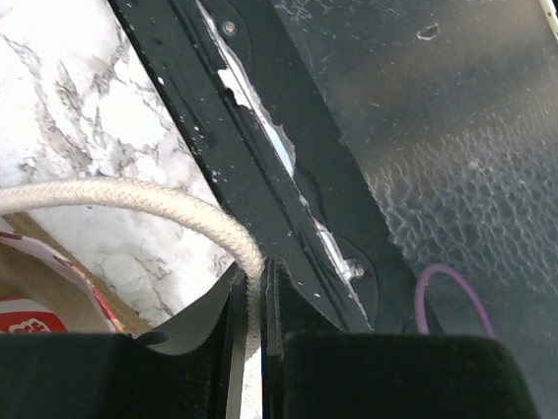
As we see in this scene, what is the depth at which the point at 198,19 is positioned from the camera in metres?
0.33

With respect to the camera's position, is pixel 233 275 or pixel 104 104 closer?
pixel 233 275

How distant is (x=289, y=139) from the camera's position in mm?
341

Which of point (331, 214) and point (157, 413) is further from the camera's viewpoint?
point (331, 214)

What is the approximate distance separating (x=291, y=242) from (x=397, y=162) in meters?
0.13

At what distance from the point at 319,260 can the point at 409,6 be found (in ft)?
0.86

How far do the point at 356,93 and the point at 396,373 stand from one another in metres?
0.36

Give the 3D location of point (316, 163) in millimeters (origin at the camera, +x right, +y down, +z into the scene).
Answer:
(34, -41, 347)

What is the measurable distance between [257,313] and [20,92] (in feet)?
0.92

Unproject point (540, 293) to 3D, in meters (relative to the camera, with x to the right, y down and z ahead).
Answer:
(0.275, 0.088, 0.402)

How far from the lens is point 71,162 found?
0.983 ft

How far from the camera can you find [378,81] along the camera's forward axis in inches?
14.46

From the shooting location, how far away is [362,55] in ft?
1.20

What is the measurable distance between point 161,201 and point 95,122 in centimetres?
22.8

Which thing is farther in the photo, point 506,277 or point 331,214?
point 506,277

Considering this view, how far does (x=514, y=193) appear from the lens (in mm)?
400

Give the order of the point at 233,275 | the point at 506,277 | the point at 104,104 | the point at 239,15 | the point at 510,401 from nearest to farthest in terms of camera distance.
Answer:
the point at 510,401 → the point at 233,275 → the point at 104,104 → the point at 239,15 → the point at 506,277

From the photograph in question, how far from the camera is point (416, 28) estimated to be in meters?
0.38

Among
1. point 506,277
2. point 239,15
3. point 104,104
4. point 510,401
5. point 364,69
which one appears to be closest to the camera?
point 510,401

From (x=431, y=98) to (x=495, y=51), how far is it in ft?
0.31

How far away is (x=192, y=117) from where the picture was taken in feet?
1.07

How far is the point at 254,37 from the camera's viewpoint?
1.112 ft

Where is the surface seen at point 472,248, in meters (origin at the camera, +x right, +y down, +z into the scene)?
(0.193, 0.039, 0.384)
